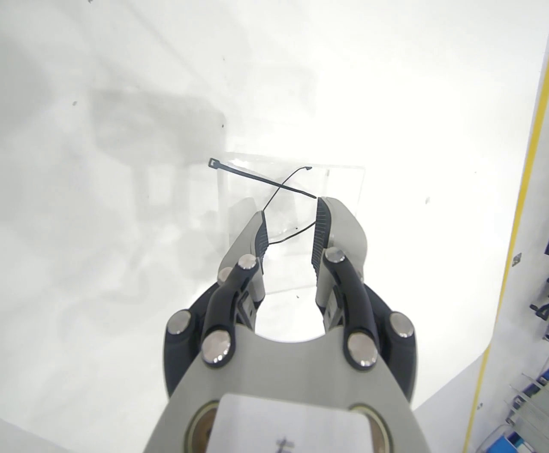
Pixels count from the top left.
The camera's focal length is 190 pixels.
camera-nearest of point (225, 198) and the plastic sheet seen at (339, 184) ... Point (225, 198).
closer one (point (361, 326), point (477, 350)) ... Point (361, 326).
Euclidean the plastic sheet seen at (339, 184)–point (361, 326) ... 13.3 cm.
farther object (point (384, 155) | point (453, 409)) ... Point (453, 409).
point (288, 193) farther than point (143, 89) by ... 5.0 cm.
line length point (477, 350) to point (288, 193) ... 58.4 cm.
